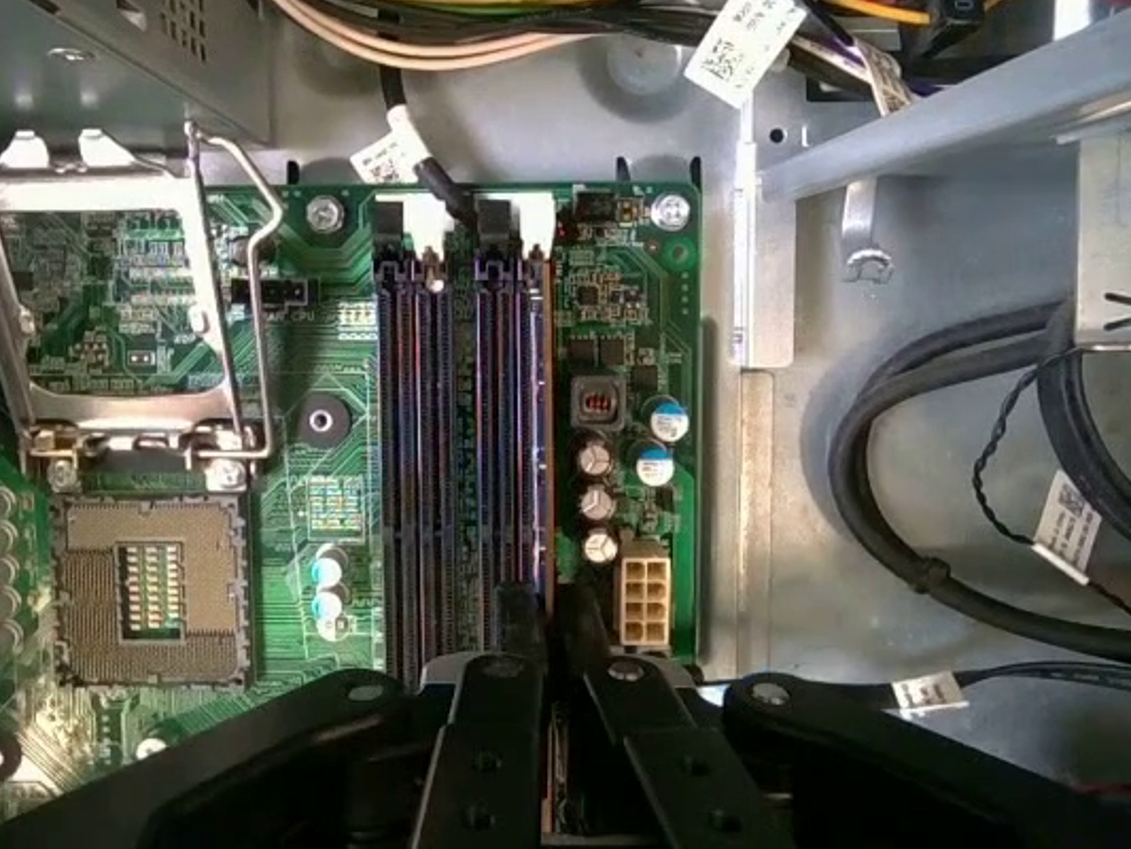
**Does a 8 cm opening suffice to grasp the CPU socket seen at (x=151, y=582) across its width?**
Yes

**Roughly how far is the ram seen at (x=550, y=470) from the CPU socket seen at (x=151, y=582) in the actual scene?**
9 cm

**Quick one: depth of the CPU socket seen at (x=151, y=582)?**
18 cm

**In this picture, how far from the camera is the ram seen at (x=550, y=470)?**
17 cm

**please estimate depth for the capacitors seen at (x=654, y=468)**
17 cm

